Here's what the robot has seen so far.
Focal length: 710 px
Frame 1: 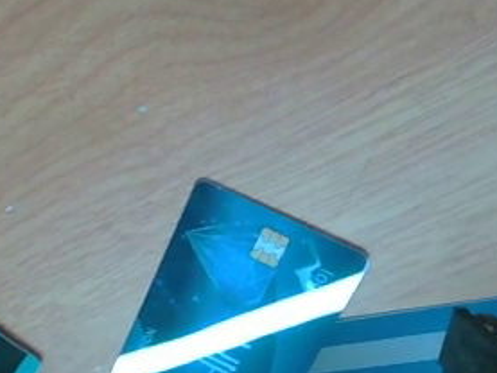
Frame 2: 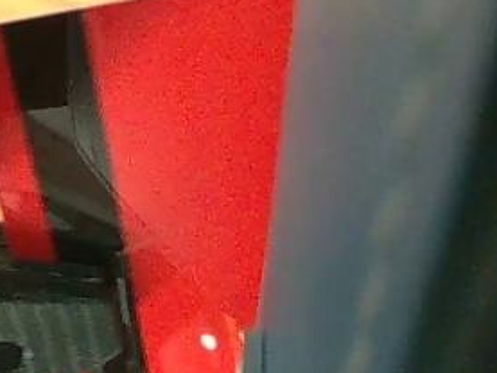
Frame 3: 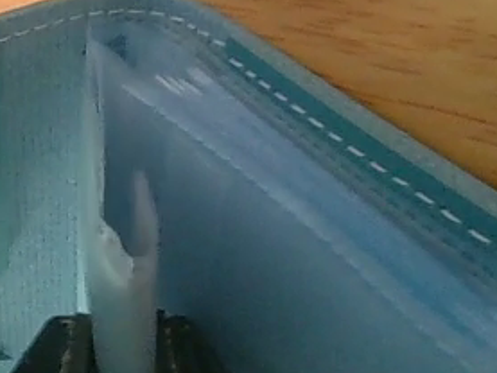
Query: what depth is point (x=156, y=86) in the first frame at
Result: 202 mm
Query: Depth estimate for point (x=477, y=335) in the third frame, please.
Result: 66 mm
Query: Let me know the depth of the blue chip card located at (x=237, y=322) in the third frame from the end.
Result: 225 mm
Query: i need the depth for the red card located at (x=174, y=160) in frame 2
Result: 101 mm
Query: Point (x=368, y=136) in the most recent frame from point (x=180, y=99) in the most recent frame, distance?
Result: 23 mm
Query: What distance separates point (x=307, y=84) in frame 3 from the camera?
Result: 81 mm
